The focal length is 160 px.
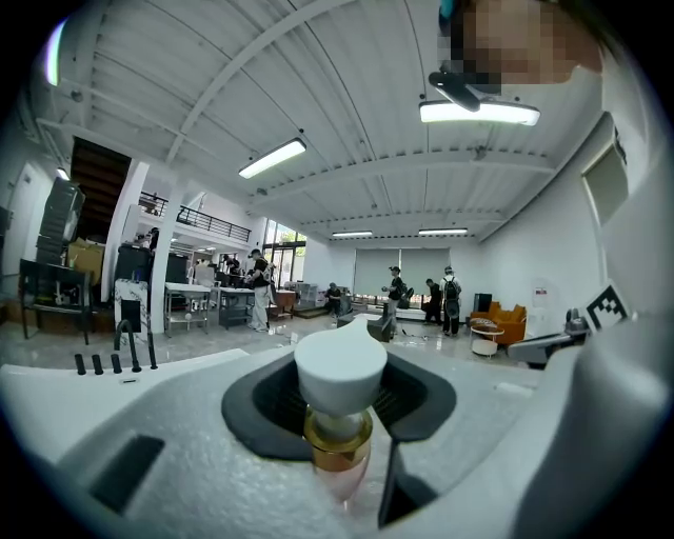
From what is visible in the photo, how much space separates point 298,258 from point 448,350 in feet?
16.090

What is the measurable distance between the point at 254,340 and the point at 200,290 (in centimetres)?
125.2

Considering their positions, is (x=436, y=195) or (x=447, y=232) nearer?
(x=436, y=195)

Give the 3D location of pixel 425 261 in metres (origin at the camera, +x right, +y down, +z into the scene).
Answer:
(2.863, -0.097, 4.728)

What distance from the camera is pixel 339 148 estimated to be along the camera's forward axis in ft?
6.163

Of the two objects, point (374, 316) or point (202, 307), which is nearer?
point (374, 316)

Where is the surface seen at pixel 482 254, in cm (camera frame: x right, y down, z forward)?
(465.5, -33.2, 401.4)

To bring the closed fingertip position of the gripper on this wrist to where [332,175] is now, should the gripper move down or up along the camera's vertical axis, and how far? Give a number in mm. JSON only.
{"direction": "up", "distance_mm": 1461}

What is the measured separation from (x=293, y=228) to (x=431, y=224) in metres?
3.980

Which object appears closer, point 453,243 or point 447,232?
point 447,232

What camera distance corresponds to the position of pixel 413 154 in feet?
5.805

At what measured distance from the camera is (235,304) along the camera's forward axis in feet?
9.674

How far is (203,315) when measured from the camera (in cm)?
239.6

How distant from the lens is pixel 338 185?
278.5 centimetres

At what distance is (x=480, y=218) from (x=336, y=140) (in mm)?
3508

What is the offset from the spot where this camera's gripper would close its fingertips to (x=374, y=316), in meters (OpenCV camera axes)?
(0.434, 0.565, 1.699)

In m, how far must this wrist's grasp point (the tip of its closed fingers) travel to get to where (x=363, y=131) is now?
2.206

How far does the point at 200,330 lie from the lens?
223.0 cm

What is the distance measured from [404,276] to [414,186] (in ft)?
10.203

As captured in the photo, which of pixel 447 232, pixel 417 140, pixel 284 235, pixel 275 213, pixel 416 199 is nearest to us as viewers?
pixel 417 140

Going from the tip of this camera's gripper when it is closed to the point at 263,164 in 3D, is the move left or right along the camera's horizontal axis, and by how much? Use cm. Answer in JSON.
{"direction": "left", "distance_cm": 98.3}

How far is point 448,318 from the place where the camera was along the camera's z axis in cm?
337.8

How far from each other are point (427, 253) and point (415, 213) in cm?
181.7

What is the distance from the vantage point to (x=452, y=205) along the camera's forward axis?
2879mm

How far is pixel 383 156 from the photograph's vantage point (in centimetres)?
192.5

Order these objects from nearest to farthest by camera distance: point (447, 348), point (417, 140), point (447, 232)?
1. point (417, 140)
2. point (447, 348)
3. point (447, 232)

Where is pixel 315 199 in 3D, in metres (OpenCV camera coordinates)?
(-0.485, -1.449, 3.352)
